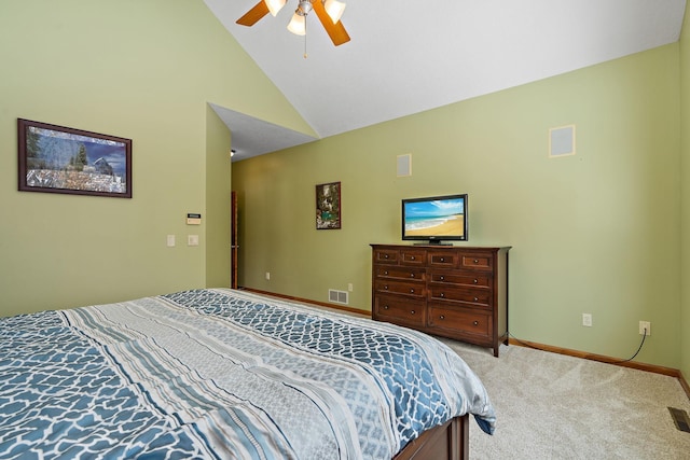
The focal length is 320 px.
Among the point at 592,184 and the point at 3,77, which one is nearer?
the point at 3,77

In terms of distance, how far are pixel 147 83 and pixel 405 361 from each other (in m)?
3.34

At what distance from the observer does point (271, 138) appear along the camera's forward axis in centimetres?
478

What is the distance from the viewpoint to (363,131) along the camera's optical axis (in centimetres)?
443

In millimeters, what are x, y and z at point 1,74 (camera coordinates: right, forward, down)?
(-2437, 2297, -1102)

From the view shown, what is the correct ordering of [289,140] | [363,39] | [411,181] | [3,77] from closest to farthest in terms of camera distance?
[3,77] < [363,39] < [411,181] < [289,140]

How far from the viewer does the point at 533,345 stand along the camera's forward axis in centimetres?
317

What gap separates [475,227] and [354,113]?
213 centimetres

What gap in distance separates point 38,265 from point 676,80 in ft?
17.0

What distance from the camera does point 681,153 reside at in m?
2.49

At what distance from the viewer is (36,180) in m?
2.43

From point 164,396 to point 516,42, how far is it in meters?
3.58

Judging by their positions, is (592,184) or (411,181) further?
(411,181)

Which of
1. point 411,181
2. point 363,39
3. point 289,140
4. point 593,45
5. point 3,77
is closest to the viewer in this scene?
point 3,77

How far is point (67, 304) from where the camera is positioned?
8.44 feet

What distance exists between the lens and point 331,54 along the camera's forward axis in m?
3.57

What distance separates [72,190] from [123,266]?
74 cm

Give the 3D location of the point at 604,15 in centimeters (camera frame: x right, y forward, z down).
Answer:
(205, 256, -170)

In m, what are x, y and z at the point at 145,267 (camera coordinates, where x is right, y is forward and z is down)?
(-1.86, 3.01, 0.35)

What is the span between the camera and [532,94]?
3184mm

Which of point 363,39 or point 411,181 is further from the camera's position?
point 411,181

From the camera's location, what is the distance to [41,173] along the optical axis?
2451 millimetres

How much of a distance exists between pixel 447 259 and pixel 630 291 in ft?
4.89
